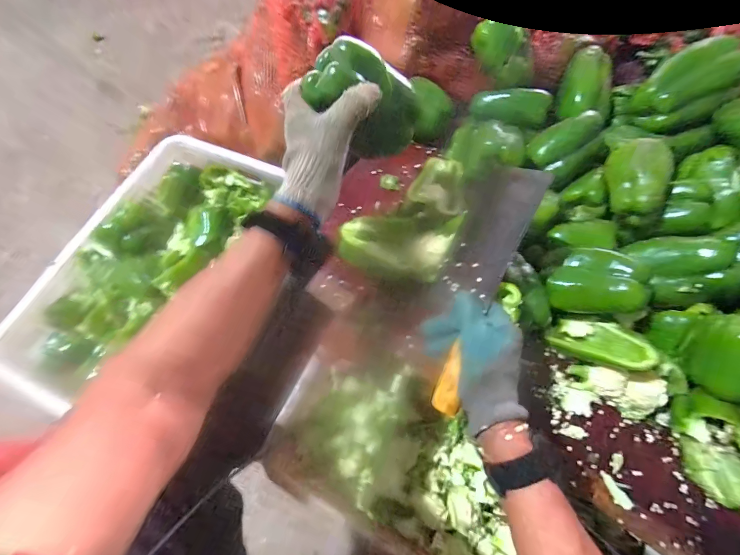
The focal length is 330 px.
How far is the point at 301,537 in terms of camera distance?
648 mm

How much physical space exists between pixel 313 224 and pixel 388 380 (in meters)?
0.323

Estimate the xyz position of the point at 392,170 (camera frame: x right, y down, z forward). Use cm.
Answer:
(3.8, -17.9, 54.7)

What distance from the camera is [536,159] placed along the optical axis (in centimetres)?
45.5

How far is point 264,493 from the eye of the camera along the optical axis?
0.670 metres

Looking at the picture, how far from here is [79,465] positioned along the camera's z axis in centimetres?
18.6

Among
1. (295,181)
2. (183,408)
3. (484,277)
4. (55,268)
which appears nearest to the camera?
(183,408)

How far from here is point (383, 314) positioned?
1.822ft

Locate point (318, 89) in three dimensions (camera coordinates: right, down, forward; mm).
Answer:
(-50, -183, 318)

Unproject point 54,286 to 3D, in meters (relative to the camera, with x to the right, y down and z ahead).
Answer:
(-0.577, 0.017, 0.599)

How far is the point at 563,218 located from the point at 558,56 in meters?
0.270

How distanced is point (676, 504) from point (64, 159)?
160.0 cm

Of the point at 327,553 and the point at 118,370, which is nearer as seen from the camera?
the point at 118,370

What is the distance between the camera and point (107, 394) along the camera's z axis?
210 millimetres

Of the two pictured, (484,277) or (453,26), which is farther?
(453,26)

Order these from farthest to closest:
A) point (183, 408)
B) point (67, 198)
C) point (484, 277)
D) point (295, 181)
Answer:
point (67, 198)
point (484, 277)
point (295, 181)
point (183, 408)

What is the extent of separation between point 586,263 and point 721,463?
24.5 centimetres

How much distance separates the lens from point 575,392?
388 millimetres

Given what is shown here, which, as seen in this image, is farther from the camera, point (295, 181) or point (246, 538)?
point (246, 538)

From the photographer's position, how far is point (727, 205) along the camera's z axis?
392mm

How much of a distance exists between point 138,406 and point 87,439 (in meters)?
0.030

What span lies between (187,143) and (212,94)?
0.151m

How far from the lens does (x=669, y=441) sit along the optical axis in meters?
0.369
